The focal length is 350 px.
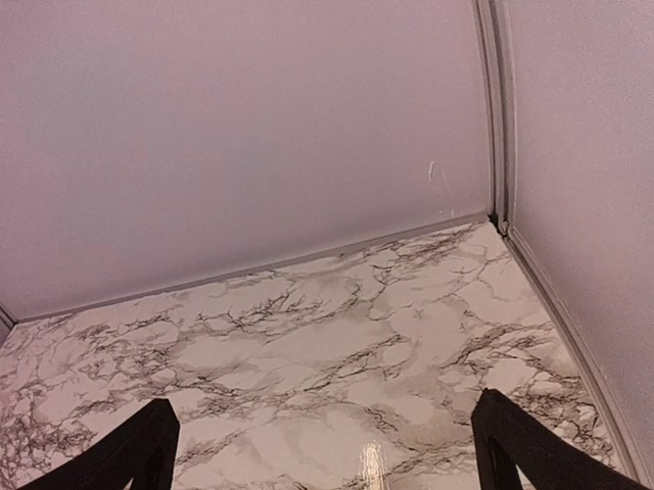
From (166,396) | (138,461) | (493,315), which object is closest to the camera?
(138,461)

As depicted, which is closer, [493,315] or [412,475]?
[412,475]

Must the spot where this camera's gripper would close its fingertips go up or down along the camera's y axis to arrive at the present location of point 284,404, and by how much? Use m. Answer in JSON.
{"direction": "down", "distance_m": 0.127}

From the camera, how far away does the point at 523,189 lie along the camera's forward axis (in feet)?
1.444

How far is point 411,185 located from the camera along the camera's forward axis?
511 mm

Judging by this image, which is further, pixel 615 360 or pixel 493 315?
pixel 493 315

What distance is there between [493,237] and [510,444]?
45.0cm

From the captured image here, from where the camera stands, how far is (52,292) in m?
0.641

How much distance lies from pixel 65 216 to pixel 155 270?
20.4cm

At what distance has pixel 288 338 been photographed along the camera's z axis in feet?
1.425

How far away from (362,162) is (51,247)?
622 mm

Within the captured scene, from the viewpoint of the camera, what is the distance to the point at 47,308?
0.664 metres

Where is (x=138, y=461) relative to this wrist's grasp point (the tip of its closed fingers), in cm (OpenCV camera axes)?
(-4.8, 0.4, -2.5)

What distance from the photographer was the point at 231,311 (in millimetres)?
503

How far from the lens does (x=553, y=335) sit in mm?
320

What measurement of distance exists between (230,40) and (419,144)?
29.4cm

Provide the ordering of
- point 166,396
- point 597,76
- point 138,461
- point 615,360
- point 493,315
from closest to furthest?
point 138,461 < point 597,76 < point 615,360 < point 493,315 < point 166,396

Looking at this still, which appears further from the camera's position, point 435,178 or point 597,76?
point 435,178

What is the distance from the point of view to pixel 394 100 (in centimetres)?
44.0

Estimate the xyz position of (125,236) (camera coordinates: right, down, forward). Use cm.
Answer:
(-34.4, -1.1, 55.9)

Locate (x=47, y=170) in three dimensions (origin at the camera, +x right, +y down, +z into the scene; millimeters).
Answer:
(-474, -125, 478)

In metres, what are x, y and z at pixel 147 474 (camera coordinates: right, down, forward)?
(-0.048, 0.065, 0.076)

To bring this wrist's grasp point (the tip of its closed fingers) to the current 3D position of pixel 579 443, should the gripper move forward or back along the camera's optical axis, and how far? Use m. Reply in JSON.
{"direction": "forward", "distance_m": 0.127}

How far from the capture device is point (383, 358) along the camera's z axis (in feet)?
1.218

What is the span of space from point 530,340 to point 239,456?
13.19 inches

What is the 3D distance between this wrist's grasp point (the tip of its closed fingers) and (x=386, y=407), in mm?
264

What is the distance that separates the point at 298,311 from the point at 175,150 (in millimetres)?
293
